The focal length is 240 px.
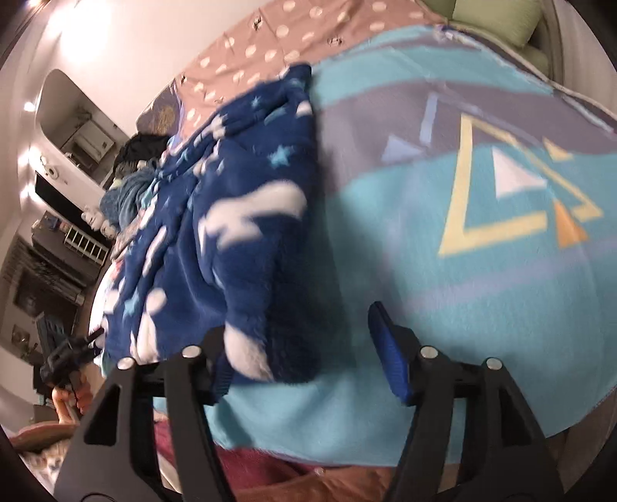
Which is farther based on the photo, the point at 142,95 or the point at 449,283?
the point at 142,95

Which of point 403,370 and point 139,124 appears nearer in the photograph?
point 403,370

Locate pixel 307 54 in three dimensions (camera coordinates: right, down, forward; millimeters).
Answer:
(-6, -779, 733)

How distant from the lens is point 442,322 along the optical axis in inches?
3.88

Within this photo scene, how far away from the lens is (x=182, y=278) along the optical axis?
8.34 inches

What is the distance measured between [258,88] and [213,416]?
1.592 feet

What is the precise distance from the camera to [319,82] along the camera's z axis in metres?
0.347

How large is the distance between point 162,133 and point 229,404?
64.65 inches

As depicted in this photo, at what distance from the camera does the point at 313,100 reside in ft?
0.993

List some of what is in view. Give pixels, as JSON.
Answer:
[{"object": "garment", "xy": [239, 216]}]

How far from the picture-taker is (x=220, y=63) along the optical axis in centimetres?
95.6

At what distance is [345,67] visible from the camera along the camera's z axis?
14.07 inches

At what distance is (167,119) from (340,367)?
1.664 m

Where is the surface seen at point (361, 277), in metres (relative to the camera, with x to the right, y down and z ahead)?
(0.030, 0.017, 0.136)

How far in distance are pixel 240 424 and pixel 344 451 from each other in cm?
7.3

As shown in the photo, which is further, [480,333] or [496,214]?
[496,214]

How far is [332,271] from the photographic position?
0.147m

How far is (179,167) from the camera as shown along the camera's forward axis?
16.68 inches
